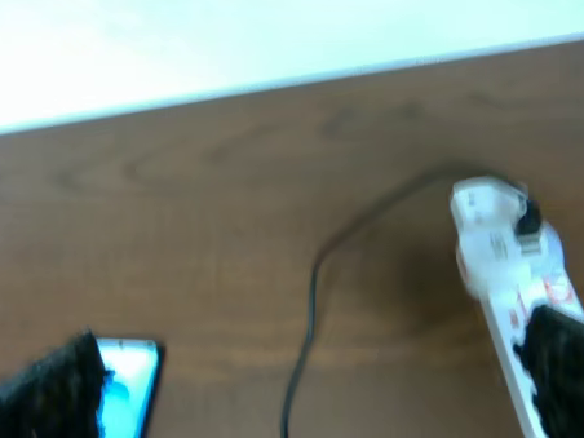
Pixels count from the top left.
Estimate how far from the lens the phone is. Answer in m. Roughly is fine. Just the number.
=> 0.35
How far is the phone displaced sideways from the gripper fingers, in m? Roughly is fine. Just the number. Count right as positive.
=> -0.14
